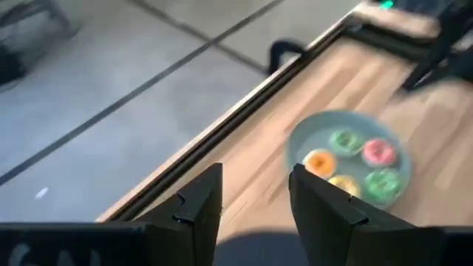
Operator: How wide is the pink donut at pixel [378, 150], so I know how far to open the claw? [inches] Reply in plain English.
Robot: Around 1.9 inches, I'd say.
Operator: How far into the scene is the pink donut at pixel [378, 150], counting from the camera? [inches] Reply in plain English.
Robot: Close to 15.1 inches.
